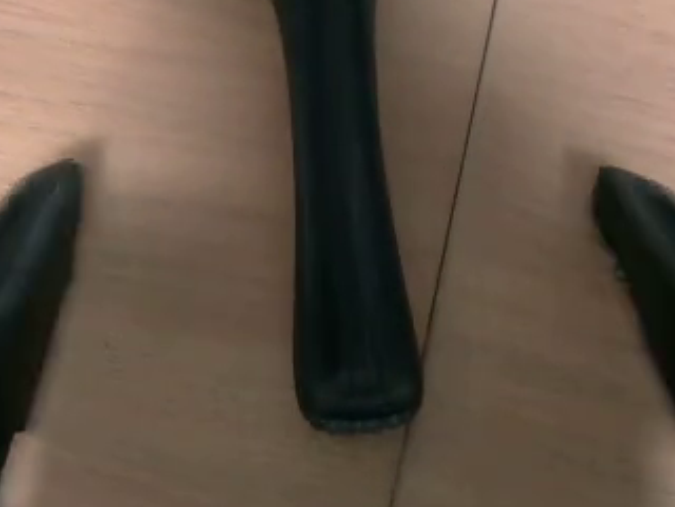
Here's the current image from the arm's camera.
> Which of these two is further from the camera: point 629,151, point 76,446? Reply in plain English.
Point 629,151 is further.
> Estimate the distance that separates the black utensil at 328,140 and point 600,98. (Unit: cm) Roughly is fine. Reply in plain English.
About 6 centimeters apart.
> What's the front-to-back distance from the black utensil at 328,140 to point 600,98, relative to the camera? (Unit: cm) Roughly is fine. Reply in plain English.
Close to 2 centimeters.
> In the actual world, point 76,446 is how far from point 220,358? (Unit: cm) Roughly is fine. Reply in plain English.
Best guess: 3 centimeters.
